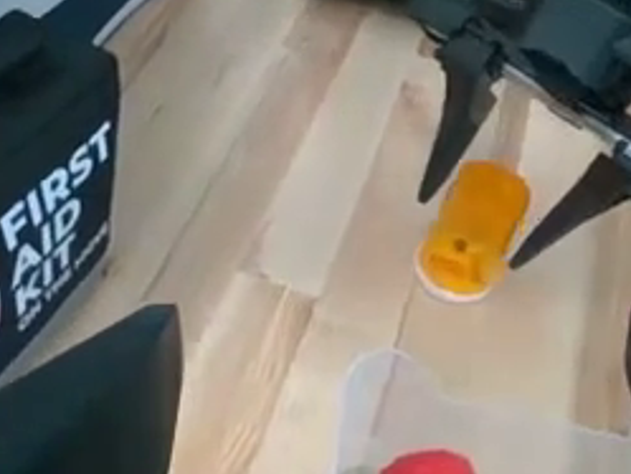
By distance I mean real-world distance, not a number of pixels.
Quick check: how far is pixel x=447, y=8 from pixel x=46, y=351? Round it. about 26 centimetres
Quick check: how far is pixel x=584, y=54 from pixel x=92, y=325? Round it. about 26 centimetres
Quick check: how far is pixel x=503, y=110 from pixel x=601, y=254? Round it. about 14 centimetres
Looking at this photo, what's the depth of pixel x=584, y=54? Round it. about 35 centimetres
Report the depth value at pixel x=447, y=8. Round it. about 42 centimetres
